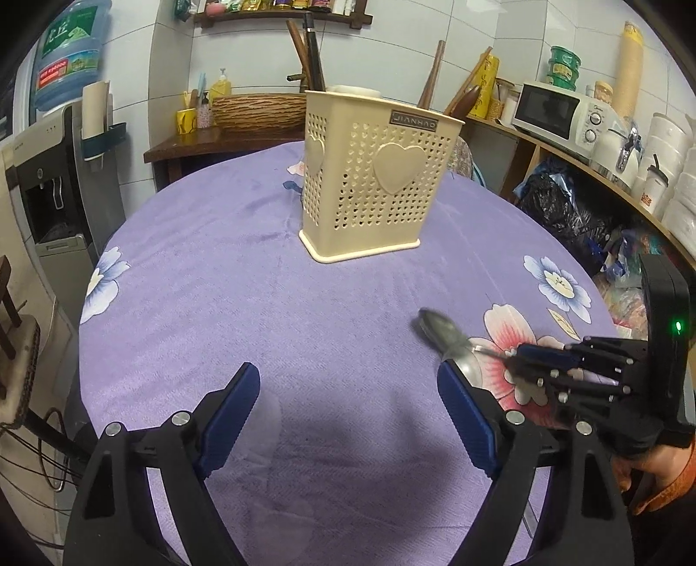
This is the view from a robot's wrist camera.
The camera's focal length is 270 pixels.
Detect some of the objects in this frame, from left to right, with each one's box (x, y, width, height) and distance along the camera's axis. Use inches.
yellow cup: [176, 108, 21, 27], 29.4 in
brown wicker basket: [212, 94, 94, 37], 25.3 in
beige plastic basket: [299, 92, 164, 171], 8.0 in
brown wicker basket: [486, 98, 18, 23], 34.6 in

